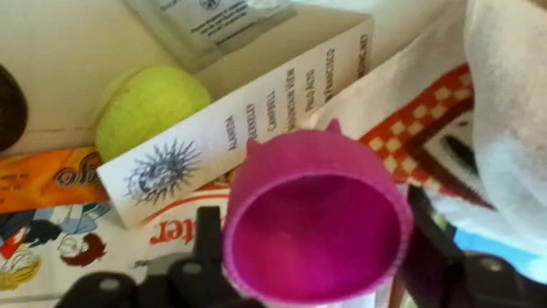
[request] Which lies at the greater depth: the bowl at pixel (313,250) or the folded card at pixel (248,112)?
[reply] folded card
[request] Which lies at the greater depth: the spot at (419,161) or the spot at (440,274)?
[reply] spot at (419,161)
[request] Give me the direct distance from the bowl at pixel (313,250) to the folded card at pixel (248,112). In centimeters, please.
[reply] 9.2
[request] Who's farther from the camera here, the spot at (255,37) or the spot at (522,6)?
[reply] spot at (255,37)
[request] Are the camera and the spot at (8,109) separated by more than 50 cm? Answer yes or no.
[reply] no
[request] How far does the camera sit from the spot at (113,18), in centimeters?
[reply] 25.1
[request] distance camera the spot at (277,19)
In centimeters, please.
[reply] 26.0
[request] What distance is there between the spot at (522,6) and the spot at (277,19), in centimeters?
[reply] 10.4
